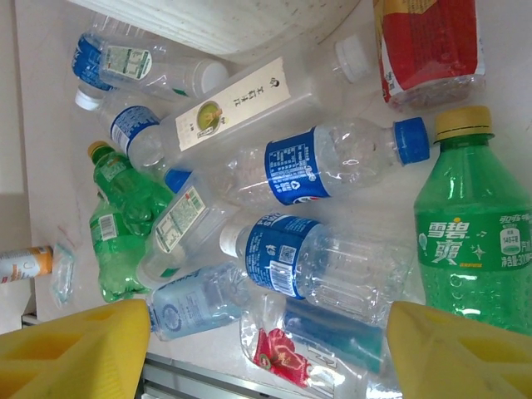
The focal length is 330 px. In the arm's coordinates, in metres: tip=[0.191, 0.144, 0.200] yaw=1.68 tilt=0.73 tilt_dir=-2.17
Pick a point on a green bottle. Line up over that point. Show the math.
Green bottle: pixel (471, 208)
Where the gripper would land: (390, 249)
Error right in the picture ≈ 0.044 m
Error up in the picture ≈ 0.028 m
Picture right, in the arm's axes = (cos(yaw), sin(yaw)) = (cos(1.68), sin(1.68)) = (-0.109, 0.994)
Picture up, in the arm's axes = (-sin(yaw), cos(yaw)) = (-0.994, -0.109)
Move = error right × picture right + error up × picture up = 0.044 × (-0.109, 0.994) + 0.028 × (-0.994, -0.109) = (-0.033, 0.041) m
Goal = tip + move = (0.191, 0.144) + (-0.033, 0.041) = (0.158, 0.185) m
Length of the move = √((-0.033)² + 0.041²) = 0.053 m
Already lined up (within 0.02 m)? 0.053 ≥ 0.02, so no
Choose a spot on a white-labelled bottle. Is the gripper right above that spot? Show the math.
White-labelled bottle: pixel (281, 96)
Where the gripper would land: (390, 249)
Error right in the picture ≈ -0.077 m
Error up in the picture ≈ 0.108 m
Picture right, in the arm's axes = (cos(yaw), sin(yaw)) = (cos(1.68), sin(1.68)) = (-0.109, 0.994)
Picture up, in the arm's axes = (-sin(yaw), cos(yaw)) = (-0.994, -0.109)
Move = error right × picture right + error up × picture up = -0.077 × (-0.109, 0.994) + 0.108 × (-0.994, -0.109) = (-0.099, -0.088) m
Goal = tip + move = (0.191, 0.144) + (-0.099, -0.088) = (0.092, 0.056) m
Length of the move = √((-0.099)² + (-0.088)²) = 0.132 m
Lined up (within 0.02 m)? 0.132 ≥ 0.02, so no
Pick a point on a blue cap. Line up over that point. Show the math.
Blue cap: pixel (411, 132)
Where the gripper would land: (390, 249)
Error right in the picture ≈ 0.009 m
Error up in the picture ≈ 0.076 m
Picture right, in the arm's axes = (cos(yaw), sin(yaw)) = (cos(1.68), sin(1.68)) = (-0.109, 0.994)
Picture up, in the arm's axes = (-sin(yaw), cos(yaw)) = (-0.994, -0.109)
Move = error right × picture right + error up × picture up = 0.009 × (-0.109, 0.994) + 0.076 × (-0.994, -0.109) = (-0.077, 0.001) m
Goal = tip + move = (0.191, 0.144) + (-0.077, 0.001) = (0.114, 0.145) m
Length of the move = √((-0.077)² + 0.001²) = 0.077 m
Already lined up (within 0.02 m)? 0.077 ≥ 0.02, so no
